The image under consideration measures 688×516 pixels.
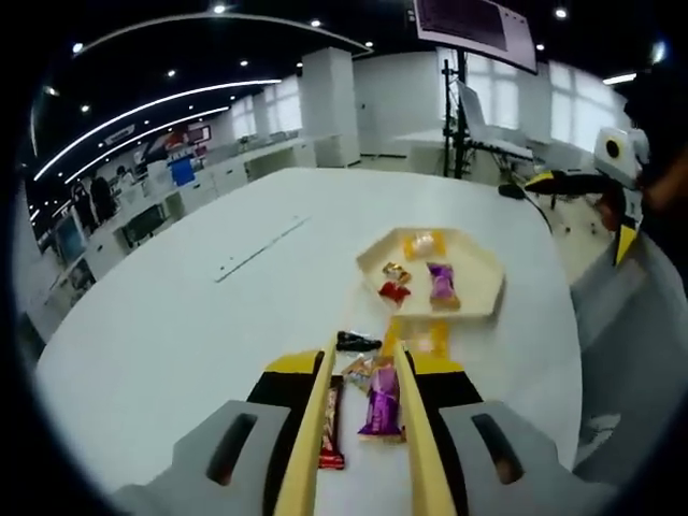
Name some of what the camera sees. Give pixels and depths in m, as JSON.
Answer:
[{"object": "yellow pack", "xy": [435, 339], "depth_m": 0.220}, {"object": "black candy", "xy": [358, 342], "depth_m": 0.241}, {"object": "cream hexagonal tray", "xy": [478, 301], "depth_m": 0.272}, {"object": "red bar", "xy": [331, 435], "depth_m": 0.150}, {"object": "small candy", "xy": [358, 372], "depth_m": 0.206}, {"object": "purple snack pack", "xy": [382, 403], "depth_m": 0.165}]

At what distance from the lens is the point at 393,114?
3950 millimetres

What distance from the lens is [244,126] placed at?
5013mm

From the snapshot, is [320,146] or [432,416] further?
[320,146]

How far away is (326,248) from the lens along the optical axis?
0.424 m

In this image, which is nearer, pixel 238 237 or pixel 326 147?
pixel 238 237

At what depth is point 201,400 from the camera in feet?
0.575

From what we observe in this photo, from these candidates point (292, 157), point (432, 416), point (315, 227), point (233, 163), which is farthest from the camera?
point (292, 157)

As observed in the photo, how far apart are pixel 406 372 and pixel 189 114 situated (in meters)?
7.406

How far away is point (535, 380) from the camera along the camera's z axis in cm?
16.6

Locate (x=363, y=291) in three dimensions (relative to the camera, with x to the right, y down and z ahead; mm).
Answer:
(5, 52, 320)

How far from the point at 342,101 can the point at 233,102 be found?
4216 millimetres

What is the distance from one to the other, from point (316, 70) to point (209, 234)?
443.2 centimetres

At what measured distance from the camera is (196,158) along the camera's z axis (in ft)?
12.263

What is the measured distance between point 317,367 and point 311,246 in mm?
362

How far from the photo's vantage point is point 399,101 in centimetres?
375.5

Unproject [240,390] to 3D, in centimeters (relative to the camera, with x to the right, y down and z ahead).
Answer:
(-13.5, 15.2, 19.4)

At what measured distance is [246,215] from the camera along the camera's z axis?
0.624 metres
